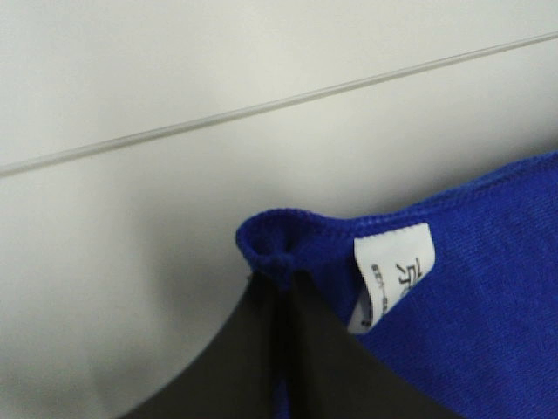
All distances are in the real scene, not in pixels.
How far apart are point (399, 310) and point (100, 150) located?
0.13 m

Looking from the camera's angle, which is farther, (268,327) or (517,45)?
(517,45)

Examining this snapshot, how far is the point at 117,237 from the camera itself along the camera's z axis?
0.535 ft

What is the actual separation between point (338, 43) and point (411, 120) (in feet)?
0.17

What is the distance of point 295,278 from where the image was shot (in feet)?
0.36

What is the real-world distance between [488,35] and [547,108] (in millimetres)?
49

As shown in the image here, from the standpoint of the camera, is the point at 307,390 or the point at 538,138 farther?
the point at 538,138

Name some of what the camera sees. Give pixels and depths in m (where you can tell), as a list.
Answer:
- tag [392, 271]: 0.142 m
- blue hem [288, 240]

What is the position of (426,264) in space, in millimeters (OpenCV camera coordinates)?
(53, 27, 154)

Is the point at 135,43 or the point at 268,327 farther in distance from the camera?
the point at 135,43

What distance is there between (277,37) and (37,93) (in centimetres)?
10.6

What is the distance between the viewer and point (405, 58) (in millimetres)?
216

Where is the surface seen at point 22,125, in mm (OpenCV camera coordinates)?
(-100, -25, 170)

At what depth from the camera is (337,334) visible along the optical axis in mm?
85

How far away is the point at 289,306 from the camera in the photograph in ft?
0.33

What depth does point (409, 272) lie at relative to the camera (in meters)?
0.15

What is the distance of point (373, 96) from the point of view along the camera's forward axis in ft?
0.67

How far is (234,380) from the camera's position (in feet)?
0.23
